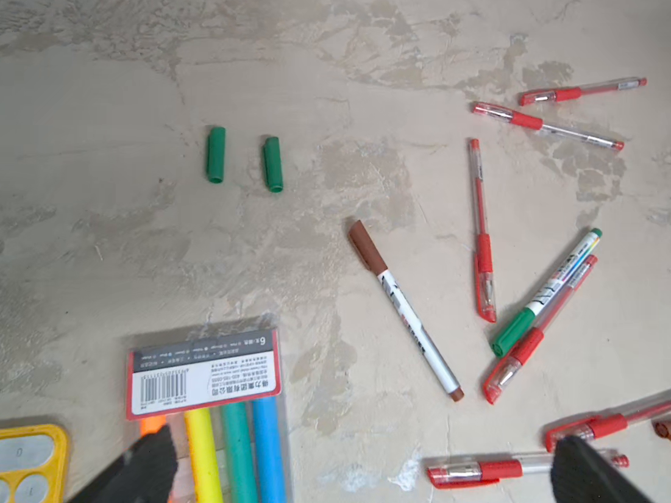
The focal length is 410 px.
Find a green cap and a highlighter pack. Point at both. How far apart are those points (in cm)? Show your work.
Green cap: at (525, 317), depth ≈ 31.2 cm
Highlighter pack: at (204, 385), depth ≈ 25.5 cm
Offset across the image ≈ 22.4 cm
Depth offset = 31.2 − 25.5 = 5.7 cm
Distance = √(offset across the image² + depth offset²) = √(22.4² + 5.7²) = 23.1 cm
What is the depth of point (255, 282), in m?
0.297
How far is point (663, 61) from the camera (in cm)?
43.5
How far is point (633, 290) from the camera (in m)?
0.340
